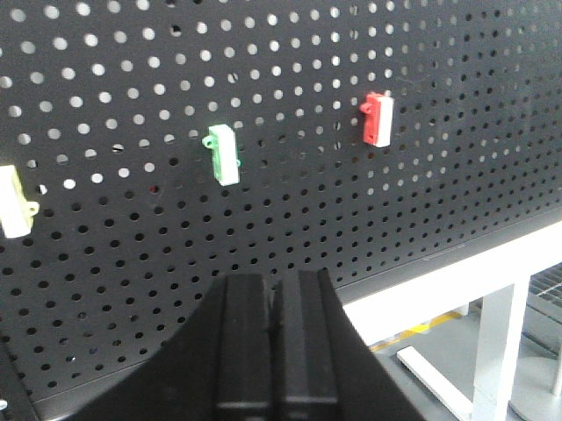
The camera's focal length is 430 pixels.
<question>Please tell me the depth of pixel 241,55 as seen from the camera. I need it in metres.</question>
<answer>Approximately 0.286 m.</answer>
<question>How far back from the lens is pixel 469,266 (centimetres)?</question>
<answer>I'd estimate 45.2 cm.</answer>
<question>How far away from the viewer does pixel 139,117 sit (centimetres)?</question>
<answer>I'd estimate 27.5 cm.</answer>
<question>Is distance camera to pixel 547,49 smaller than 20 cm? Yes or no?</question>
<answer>No.</answer>
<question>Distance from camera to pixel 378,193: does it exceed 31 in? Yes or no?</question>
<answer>No.</answer>
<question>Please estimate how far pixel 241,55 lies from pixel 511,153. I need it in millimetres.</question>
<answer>The distance is about 298 mm.</answer>
